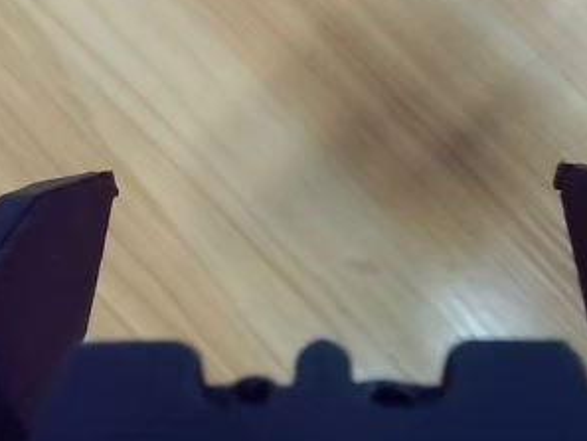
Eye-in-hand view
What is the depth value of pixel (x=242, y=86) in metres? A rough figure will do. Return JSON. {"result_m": 0.25}
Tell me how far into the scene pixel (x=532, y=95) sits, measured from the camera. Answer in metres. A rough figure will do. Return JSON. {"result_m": 0.23}
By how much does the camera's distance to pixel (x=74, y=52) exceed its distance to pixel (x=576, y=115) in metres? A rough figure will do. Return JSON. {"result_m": 0.04}
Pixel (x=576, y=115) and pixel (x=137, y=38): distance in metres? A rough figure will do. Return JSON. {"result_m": 0.19}
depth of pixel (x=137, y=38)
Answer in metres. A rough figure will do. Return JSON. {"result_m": 0.26}
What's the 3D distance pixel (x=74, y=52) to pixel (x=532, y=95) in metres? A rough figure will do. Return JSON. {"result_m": 0.20}
